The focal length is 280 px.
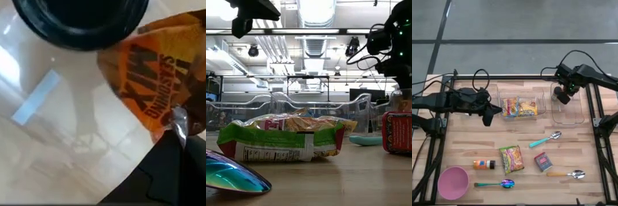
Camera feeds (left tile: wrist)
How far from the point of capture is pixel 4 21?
0.646 feet

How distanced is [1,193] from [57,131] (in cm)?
6.3

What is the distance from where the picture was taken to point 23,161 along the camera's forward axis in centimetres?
22.3

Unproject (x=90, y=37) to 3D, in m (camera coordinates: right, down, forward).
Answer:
(-0.004, -0.022, 0.097)

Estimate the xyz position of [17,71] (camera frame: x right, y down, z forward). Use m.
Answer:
(-0.056, -0.022, 0.206)

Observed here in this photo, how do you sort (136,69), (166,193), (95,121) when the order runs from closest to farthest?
(166,193) → (136,69) → (95,121)

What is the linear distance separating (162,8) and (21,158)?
0.149 meters

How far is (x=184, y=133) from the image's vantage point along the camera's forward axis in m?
0.096

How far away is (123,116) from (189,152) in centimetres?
13.4

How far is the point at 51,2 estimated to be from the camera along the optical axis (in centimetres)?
9.3

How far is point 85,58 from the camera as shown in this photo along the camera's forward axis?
0.206 metres

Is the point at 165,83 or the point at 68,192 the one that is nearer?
the point at 165,83

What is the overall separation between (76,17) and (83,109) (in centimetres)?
12.6

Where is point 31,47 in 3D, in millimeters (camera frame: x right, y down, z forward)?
(-46, -37, 202)

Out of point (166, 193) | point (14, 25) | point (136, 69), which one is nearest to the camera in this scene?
point (166, 193)

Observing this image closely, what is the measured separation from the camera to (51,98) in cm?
21.2

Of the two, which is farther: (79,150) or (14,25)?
(79,150)

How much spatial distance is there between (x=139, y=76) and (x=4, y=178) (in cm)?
15.4

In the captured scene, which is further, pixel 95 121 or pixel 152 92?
pixel 95 121

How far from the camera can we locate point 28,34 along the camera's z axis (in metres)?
0.200

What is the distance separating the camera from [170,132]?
0.102 metres

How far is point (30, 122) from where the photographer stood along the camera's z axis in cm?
21.6

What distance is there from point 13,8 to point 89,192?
0.146m
